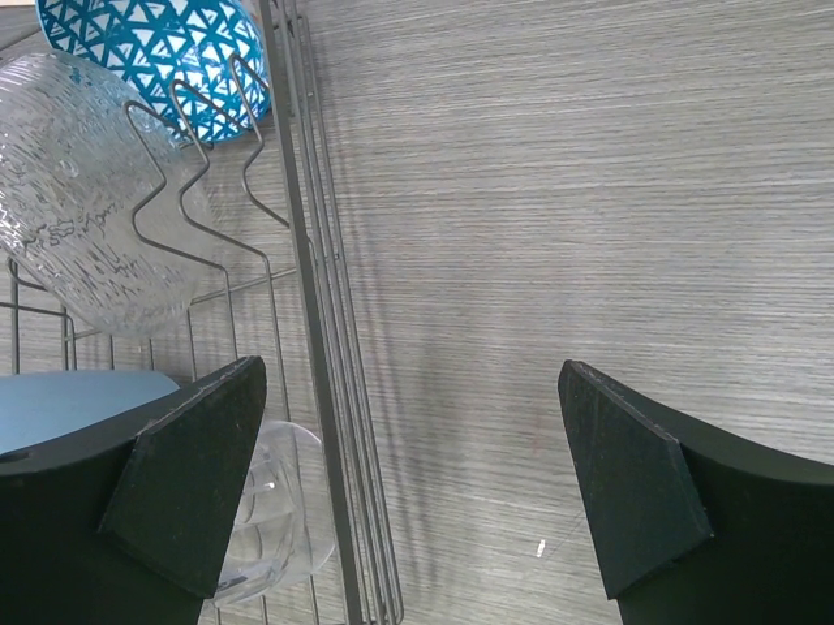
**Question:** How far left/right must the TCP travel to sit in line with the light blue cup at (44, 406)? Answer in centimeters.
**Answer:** 14.7 centimeters to the left, roughly.

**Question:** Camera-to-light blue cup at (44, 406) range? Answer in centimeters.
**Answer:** About 20.1 centimeters from the camera.

